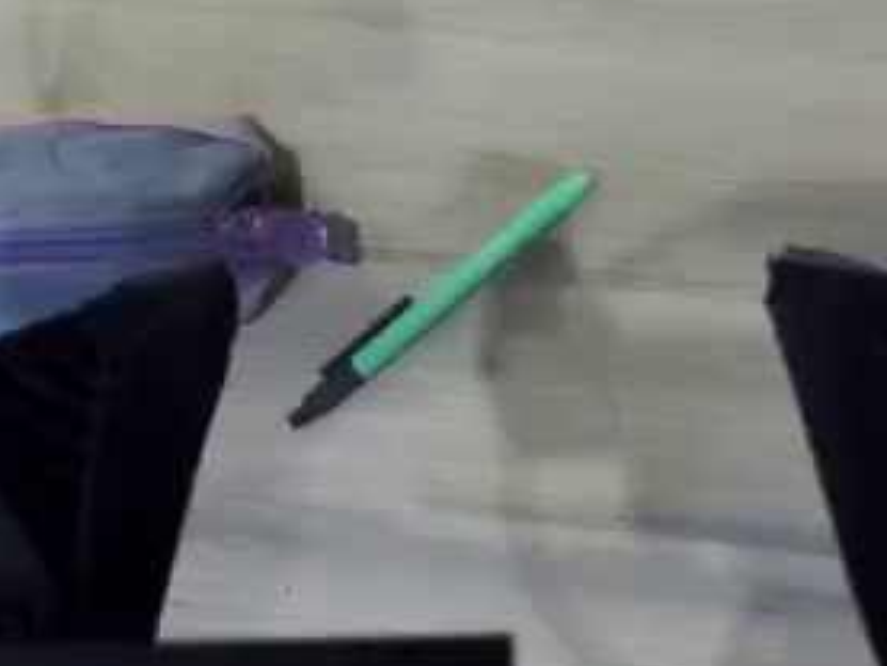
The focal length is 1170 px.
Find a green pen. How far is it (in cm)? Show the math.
Location: (421, 312)
Endpoints: (289, 418), (588, 172)
Span in pixels = √((588 - 289)² + (418 - 172)²) = 387 px
Actual span ≈ 14.6 cm
Depth = focal length × actual span / span in pixels = 1170 × 14.6 / 387 = 44.1 cm
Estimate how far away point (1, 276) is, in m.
0.364
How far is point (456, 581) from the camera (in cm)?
43.6
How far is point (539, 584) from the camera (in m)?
0.432
